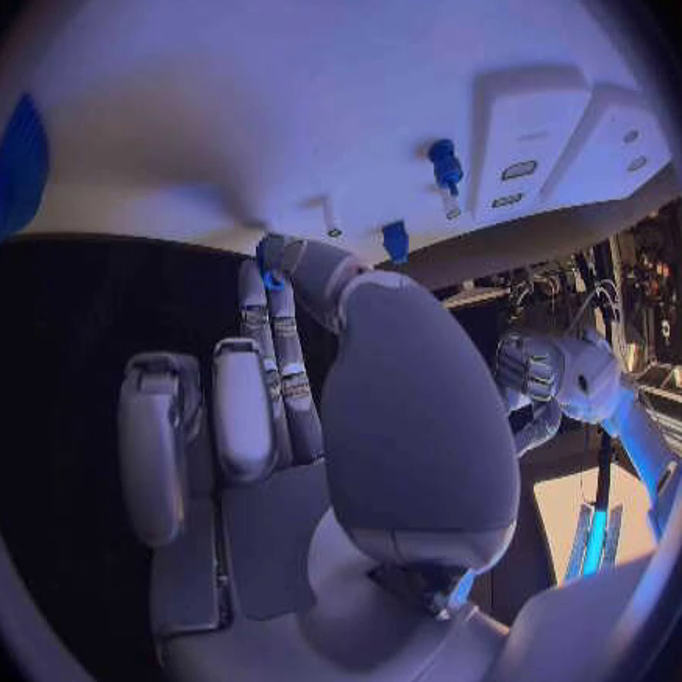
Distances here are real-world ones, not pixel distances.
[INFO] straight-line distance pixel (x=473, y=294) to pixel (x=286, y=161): 1.496 metres
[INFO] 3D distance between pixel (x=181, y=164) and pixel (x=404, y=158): 0.098 metres
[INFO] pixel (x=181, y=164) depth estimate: 0.055 metres
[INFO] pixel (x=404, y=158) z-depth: 0.086 metres
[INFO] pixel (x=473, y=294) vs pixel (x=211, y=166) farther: Pixel (x=473, y=294)
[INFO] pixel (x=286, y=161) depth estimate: 0.075 metres
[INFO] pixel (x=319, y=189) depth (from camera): 0.099 metres
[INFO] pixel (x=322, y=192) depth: 0.102 metres
